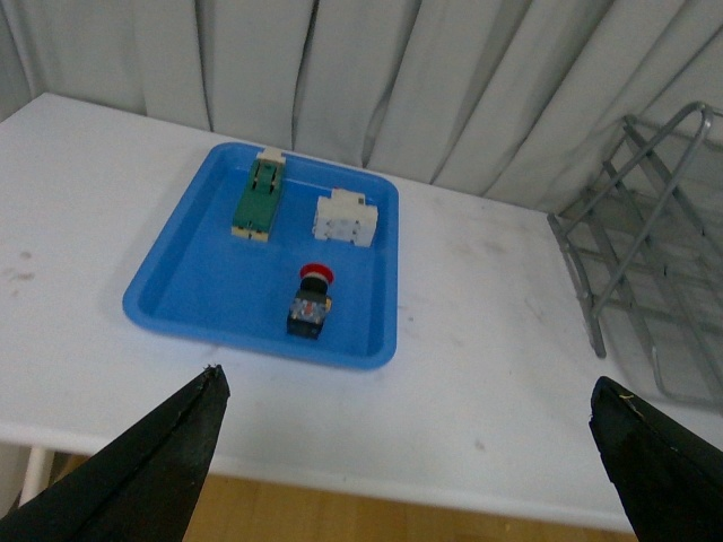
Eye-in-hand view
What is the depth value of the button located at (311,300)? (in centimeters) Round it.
46 centimeters, roughly.
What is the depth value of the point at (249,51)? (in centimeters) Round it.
57 centimeters, roughly.
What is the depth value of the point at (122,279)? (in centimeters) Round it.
46 centimeters, roughly.
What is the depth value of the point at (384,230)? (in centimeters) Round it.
57 centimeters, roughly.
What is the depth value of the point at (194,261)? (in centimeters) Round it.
50 centimeters, roughly.
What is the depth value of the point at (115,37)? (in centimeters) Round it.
58 centimeters, roughly.
